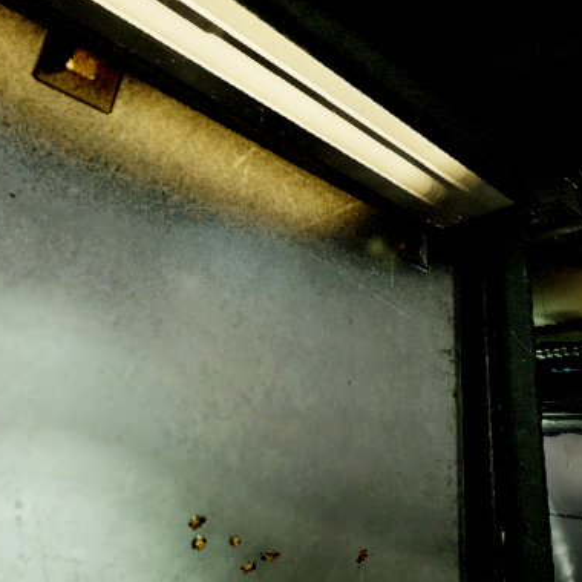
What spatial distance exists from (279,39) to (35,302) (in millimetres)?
640

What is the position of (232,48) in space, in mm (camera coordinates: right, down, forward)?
(-120, -496, 970)

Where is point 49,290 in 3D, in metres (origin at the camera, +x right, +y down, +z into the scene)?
(-0.40, 0.00, 0.83)

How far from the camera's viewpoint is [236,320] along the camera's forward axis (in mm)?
1043

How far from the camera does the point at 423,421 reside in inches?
53.4

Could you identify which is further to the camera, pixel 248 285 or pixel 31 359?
pixel 248 285

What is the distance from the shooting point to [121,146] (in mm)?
952

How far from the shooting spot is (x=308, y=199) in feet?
4.09

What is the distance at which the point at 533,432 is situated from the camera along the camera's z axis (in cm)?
171

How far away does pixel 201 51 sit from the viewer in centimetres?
94

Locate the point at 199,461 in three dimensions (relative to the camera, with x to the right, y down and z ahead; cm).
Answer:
(-17, 31, 94)

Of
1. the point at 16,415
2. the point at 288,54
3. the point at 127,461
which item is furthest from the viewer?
the point at 288,54

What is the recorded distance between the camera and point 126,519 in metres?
0.84

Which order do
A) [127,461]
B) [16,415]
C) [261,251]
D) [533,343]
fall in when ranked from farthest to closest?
[533,343], [261,251], [127,461], [16,415]

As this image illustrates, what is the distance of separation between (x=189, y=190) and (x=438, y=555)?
1.10m

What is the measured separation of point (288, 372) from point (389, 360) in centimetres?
34

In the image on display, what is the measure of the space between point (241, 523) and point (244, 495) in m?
0.05

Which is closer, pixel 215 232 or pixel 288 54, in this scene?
pixel 288 54

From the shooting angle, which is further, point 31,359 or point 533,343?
point 533,343

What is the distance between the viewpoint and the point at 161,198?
3.23ft

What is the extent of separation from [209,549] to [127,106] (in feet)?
2.82

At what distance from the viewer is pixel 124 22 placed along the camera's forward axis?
931 millimetres

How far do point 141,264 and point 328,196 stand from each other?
564 mm
